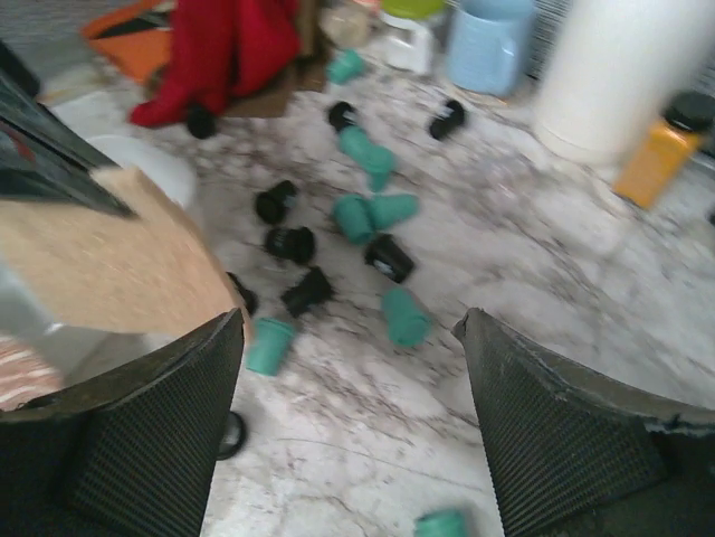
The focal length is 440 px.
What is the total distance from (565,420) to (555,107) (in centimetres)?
47.0

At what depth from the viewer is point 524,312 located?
1.271 ft

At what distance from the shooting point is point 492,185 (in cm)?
47.3

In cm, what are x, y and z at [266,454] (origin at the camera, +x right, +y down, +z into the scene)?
(-7.1, 13.8, 32.9)

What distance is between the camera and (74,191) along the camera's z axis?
0.17 metres

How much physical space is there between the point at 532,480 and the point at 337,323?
30.0cm

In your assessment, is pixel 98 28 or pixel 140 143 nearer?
pixel 140 143

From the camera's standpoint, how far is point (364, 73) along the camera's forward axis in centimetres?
59.4

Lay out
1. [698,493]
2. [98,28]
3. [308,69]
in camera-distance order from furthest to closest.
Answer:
[98,28]
[308,69]
[698,493]

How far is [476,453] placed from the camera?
1.064 feet

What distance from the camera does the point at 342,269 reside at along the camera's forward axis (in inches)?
16.49

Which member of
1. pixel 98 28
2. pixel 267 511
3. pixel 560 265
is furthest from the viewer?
pixel 98 28

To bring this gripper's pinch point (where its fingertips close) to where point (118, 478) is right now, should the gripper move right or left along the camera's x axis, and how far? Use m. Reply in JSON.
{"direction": "left", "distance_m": 0.034}

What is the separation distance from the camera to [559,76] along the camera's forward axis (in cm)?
44.8

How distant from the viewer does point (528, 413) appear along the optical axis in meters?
0.09

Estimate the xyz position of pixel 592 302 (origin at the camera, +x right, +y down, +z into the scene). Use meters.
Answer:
(0.208, 0.028, 0.390)

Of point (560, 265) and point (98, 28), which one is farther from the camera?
point (98, 28)

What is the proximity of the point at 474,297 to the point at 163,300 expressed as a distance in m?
0.27

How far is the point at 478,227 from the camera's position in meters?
0.44

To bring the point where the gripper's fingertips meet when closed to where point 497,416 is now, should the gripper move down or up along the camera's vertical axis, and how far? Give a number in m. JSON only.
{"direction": "down", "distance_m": 0.020}

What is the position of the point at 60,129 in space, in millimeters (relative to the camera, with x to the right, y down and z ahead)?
(-110, -52, 159)

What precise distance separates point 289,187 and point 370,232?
100 mm

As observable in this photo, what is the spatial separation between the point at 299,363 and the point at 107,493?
0.30 m

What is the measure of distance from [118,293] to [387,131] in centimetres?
38.6

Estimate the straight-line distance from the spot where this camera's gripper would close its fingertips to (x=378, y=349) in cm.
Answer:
23.0

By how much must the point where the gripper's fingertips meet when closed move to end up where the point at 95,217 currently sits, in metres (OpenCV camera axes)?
(-0.108, -0.041, 0.039)

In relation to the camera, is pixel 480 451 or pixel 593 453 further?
pixel 480 451
